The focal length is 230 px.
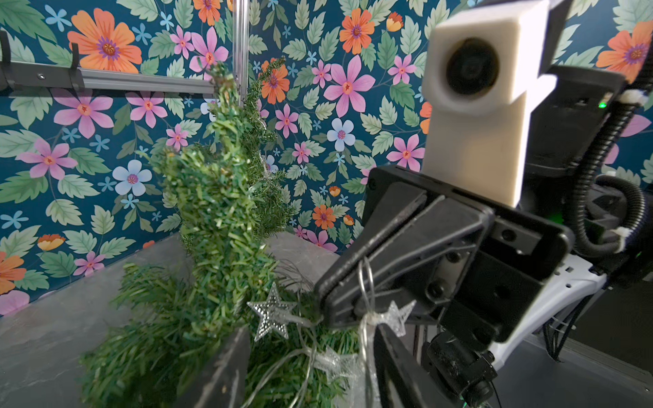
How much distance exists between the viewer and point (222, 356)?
0.067 m

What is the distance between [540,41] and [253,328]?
15.3 cm

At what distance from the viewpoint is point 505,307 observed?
111mm

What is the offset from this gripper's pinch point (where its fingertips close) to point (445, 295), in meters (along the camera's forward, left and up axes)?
(0.023, -0.067, 0.006)

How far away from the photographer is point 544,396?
1.535 feet

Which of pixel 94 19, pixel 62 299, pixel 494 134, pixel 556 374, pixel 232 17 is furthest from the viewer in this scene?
pixel 232 17

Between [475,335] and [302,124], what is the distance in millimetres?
698

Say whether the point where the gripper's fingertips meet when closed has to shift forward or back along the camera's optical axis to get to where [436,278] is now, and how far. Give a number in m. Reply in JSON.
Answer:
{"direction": "forward", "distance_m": 0.025}

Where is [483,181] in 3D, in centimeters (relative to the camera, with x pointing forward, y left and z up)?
(11.8, -8.7, 1.2)

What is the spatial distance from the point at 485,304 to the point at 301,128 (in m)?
0.696

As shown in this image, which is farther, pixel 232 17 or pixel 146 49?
pixel 232 17

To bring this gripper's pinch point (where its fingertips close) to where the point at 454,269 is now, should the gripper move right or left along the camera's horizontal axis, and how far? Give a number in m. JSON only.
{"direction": "right", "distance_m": 0.069}

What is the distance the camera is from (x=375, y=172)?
0.151 metres

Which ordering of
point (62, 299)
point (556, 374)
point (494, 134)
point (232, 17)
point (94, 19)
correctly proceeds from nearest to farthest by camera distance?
point (494, 134) → point (94, 19) → point (62, 299) → point (556, 374) → point (232, 17)

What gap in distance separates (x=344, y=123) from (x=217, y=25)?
1.430ft

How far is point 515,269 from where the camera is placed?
0.107 metres

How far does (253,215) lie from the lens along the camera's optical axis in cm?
11.2

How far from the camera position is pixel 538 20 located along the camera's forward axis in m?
0.077

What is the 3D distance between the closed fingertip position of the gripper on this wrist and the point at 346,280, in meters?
0.024

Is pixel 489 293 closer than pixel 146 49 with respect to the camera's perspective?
Yes

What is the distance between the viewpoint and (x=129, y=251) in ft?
2.049

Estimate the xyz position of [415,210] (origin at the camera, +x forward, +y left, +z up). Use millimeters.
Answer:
(119, -52, -3)

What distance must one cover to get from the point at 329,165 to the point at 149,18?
1.780ft

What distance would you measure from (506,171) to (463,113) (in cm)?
3.8

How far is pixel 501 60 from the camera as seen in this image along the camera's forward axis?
79 mm

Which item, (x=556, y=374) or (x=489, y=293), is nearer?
(x=489, y=293)

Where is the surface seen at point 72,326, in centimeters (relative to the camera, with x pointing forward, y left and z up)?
(43.0, 46.0, -21.5)
